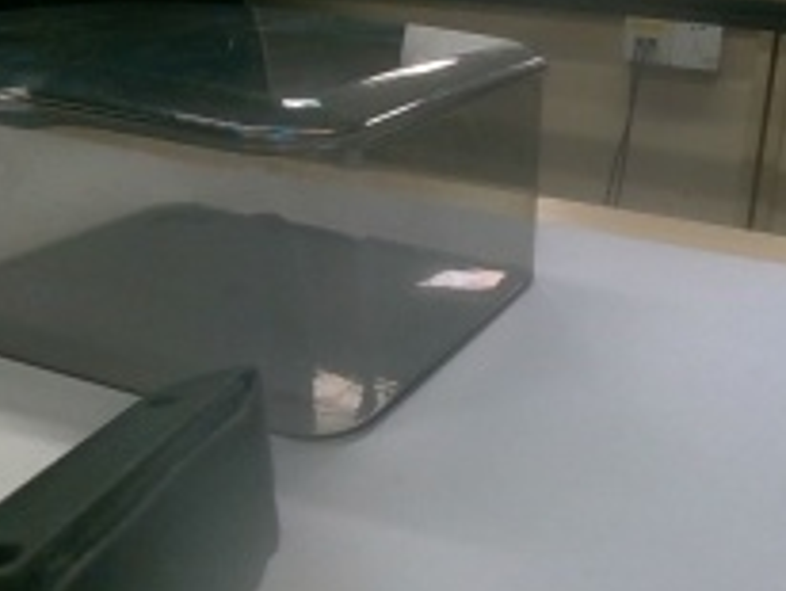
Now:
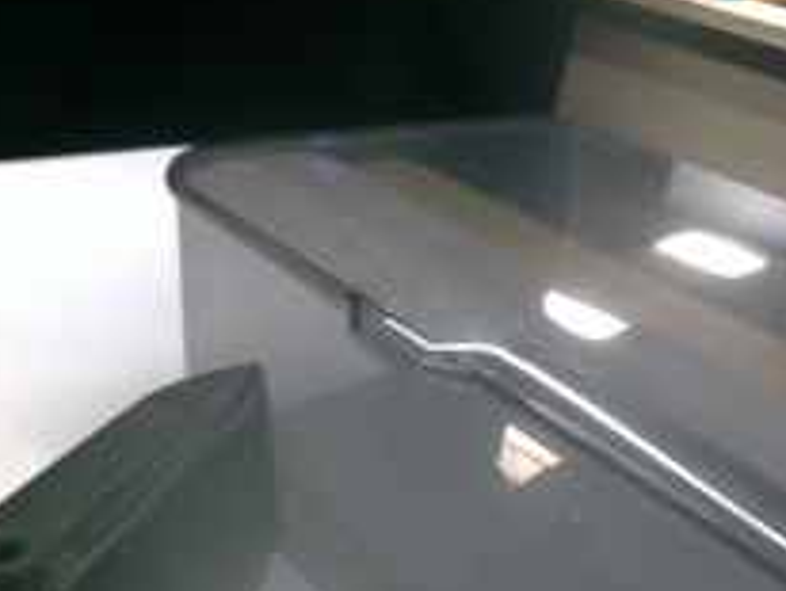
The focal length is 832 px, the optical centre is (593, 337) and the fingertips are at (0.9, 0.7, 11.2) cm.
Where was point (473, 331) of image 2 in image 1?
[22, 79]
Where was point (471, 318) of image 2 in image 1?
[22, 73]
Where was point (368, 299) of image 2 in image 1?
out of view
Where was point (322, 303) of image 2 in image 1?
out of view
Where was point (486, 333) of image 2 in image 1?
[33, 78]
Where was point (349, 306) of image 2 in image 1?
out of view
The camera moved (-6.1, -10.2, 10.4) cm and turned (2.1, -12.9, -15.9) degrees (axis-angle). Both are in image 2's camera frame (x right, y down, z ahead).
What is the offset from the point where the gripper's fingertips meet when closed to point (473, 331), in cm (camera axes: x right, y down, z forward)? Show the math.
Same point in image 1: (22, 79)
Lens distortion: small
With the camera's turn undone = (22, 79) rotated by (-2.1, 12.9, 15.9) degrees = (341, 32)
Parallax in y = 32 - 331 = -299 px
Pixels from centre = 32 - 337 = -305 px
Depth = (focal length * move down - pixels from centre * move ahead) / parallax = (832 * (-10.2) - (-305) * 10.4) / (-299) = (-8486.4 - (-3172)) / (-299) = -5314.4 / (-299) = 17.8 cm
Right of the camera = (x - centre x) * depth / focal length = (473 - 593) * 17.8 / 832 = -2.6 cm
Down from the camera = (y - centre y) * depth / focal length = (331 - 337) * 17.8 / 832 = -0.1 cm
From the fingertips = (right, down, depth) - fingertips = (-2.6, -0.1, 17.8) - (0.9, 0.7, 11.2) = (-3.5, -0.8, 6.6) cm
Between the fingers? no
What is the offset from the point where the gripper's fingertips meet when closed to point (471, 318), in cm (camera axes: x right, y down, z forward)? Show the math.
Same point in image 1: (22, 73)
Lens distortion: small
With the camera's turn undone = (22, 73) rotated by (-2.1, 12.9, 15.9) degrees = (343, 27)
Parallax in y = 27 - 318 = -291 px
Pixels from centre = 27 - 337 = -310 px
Depth = (focal length * move down - pixels from centre * move ahead) / parallax = (832 * (-10.2) - (-310) * 10.4) / (-291) = (-8486.4 - (-3224)) / (-291) = -5262.4 / (-291) = 18.1 cm
Right of the camera = (x - centre x) * depth / focal length = (471 - 593) * 18.1 / 832 = -2.7 cm
Down from the camera = (y - centre y) * depth / focal length = (318 - 337) * 18.1 / 832 = -0.4 cm
From the fingertips = (right, down, depth) - fingertips = (-2.7, -0.4, 18.1) - (0.9, 0.7, 11.2) = (-3.6, -1.1, 6.9) cm
Between the fingers? no
